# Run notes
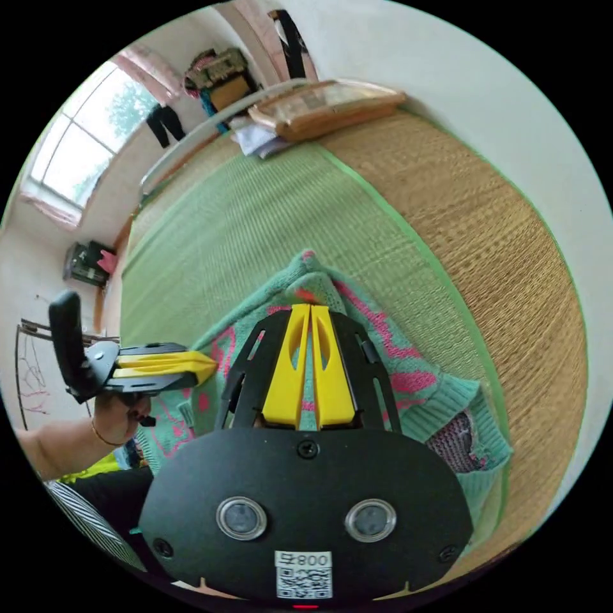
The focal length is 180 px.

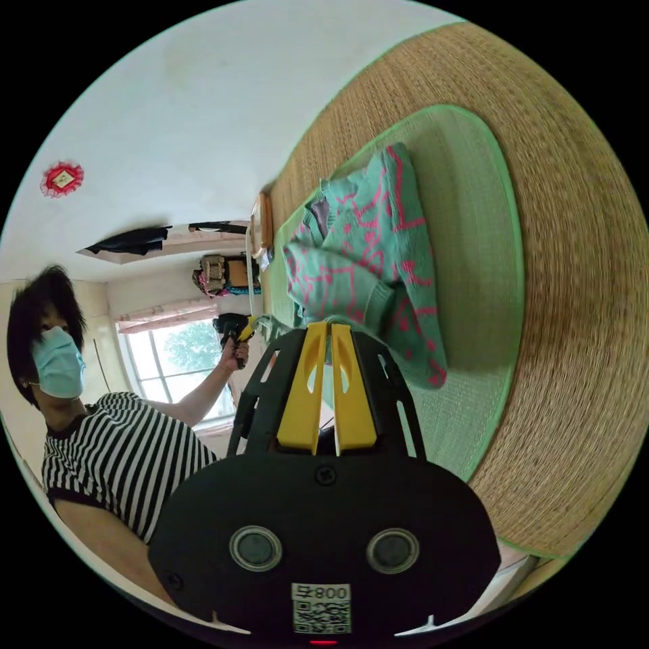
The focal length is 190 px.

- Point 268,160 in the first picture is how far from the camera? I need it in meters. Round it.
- 0.32 metres
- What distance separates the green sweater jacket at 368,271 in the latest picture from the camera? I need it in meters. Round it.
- 0.34 metres
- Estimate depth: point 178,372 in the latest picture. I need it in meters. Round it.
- 3.23 metres
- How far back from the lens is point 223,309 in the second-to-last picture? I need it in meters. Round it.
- 0.26 metres
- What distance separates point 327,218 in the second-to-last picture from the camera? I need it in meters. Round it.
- 0.24 metres
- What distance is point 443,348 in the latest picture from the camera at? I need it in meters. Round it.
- 0.25 metres
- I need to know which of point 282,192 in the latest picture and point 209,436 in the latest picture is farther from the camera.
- point 209,436 in the latest picture
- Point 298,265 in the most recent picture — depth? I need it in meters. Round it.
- 0.63 metres
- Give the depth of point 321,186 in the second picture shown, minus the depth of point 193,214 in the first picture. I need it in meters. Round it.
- 0.06 metres
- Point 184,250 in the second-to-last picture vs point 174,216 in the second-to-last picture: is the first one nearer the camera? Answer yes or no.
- yes
